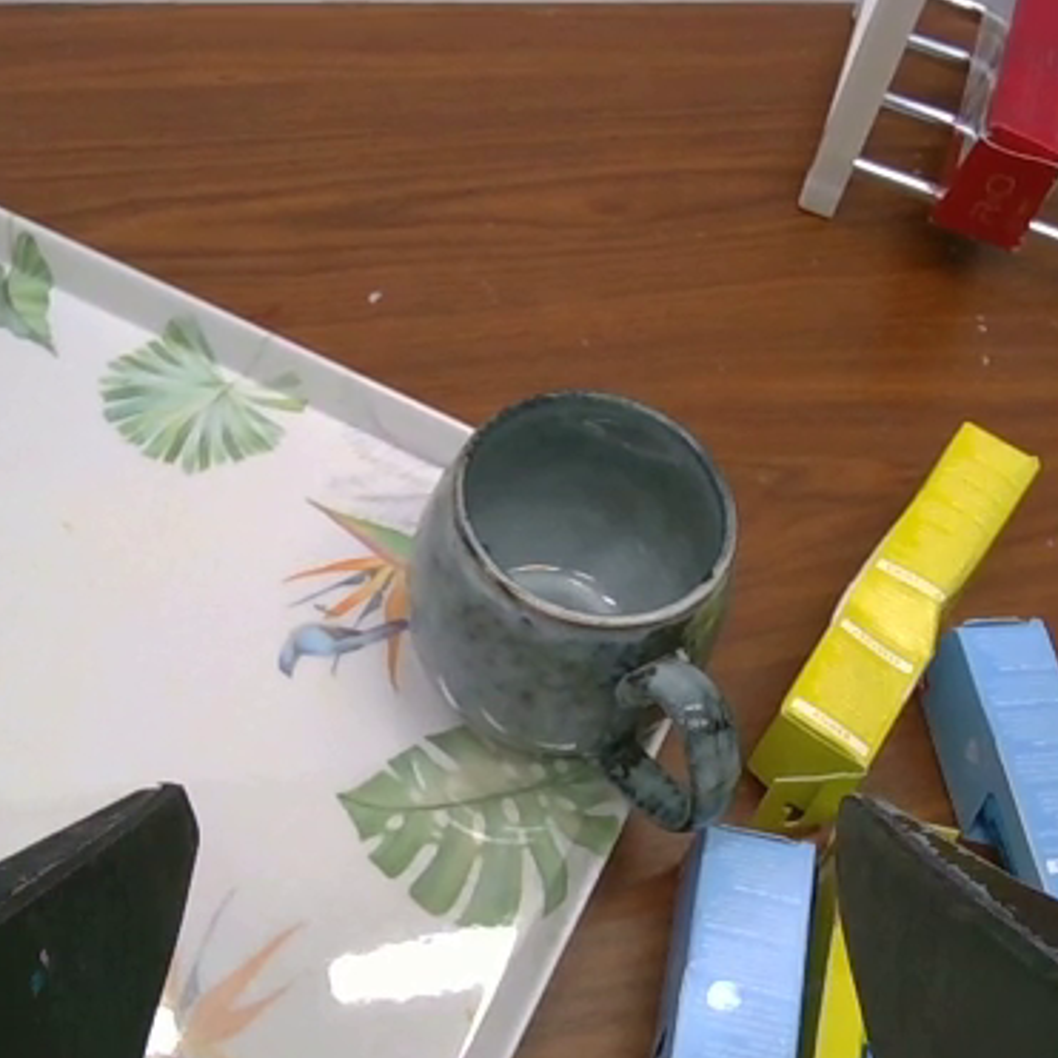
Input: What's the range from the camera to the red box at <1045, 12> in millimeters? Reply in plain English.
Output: Relative to the camera, the red box at <1045, 12> sits at a depth of 492 mm.
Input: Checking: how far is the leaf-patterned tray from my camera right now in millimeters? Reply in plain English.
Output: Along the camera's viewing axis, the leaf-patterned tray is 368 mm out.
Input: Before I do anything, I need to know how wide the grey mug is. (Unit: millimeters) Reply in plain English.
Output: The grey mug is approximately 89 mm in width.
